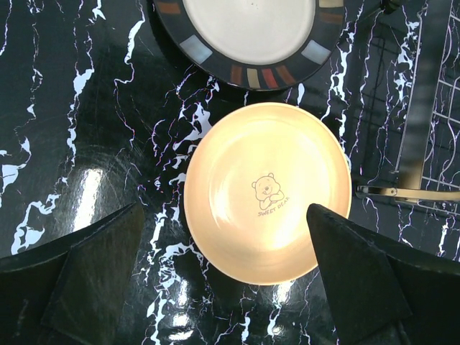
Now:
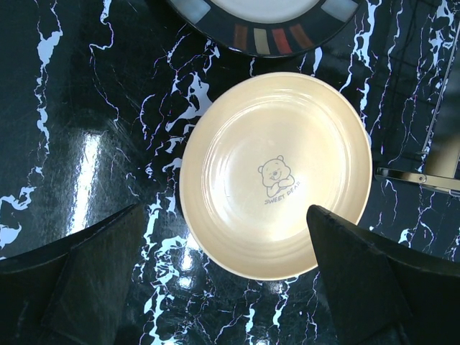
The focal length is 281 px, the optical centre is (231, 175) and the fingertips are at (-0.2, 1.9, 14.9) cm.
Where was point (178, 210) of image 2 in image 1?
[181, 219]
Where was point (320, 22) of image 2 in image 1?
[300, 64]
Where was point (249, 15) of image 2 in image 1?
[243, 58]
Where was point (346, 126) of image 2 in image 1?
[327, 149]
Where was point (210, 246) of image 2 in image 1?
[210, 251]
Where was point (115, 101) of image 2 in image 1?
[132, 124]
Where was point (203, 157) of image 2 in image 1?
[204, 172]
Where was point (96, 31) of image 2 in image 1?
[120, 69]
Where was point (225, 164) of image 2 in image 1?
[223, 179]
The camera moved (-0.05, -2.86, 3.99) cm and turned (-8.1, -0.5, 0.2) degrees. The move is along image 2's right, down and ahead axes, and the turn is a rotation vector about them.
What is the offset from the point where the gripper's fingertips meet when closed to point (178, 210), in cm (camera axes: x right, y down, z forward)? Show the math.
In image 1: (181, 219)
Lens distortion: small
Corrected for the turn = (181, 219) rotated by (8.1, 0.5, -0.2) degrees = (184, 179)
Shift in y = 179 - 210 = -31 px
Pixels from centre = 179 - 175 = 4 px
Depth = (focal length * move down - pixels from centre * move ahead) / shift = (281 * (-2.86) - 4 * 3.99) / (-31) = (-803.66 - 15.96) / (-31) = -819.62 / (-31) = 26.4 cm
Right of the camera = (x - centre x) * depth / focal length = (178 - 231) * 26.4 / 281 = -5.0 cm
Down from the camera = (y - centre y) * depth / focal length = (210 - 175) * 26.4 / 281 = 3.3 cm
Offset = (right, down, depth) - fingertips = (-5.0, 3.3, 26.4) - (-0.2, 1.9, 14.9) = (-4.8, 1.4, 11.5) cm
Between the fingers? no
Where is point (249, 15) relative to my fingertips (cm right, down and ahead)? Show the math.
In image 1: (243, 58)
Lens distortion: small
Corrected for the turn = (243, 58) rotated by (8.1, 0.5, -0.2) degrees = (246, 8)
Shift in y = 8 - 15 = -7 px, too small to triangulate
Depth ~ 24.4 cm
Right of the camera = (x - centre x) * depth / focal length = (249 - 231) * 24.4 / 281 = 1.6 cm
Down from the camera = (y - centre y) * depth / focal length = (15 - 175) * 24.4 / 281 = -13.9 cm
Offset = (right, down, depth) - fingertips = (1.6, -13.9, 24.4) - (-0.2, 1.9, 14.9) = (1.8, -15.8, 9.5) cm
Between the fingers? no
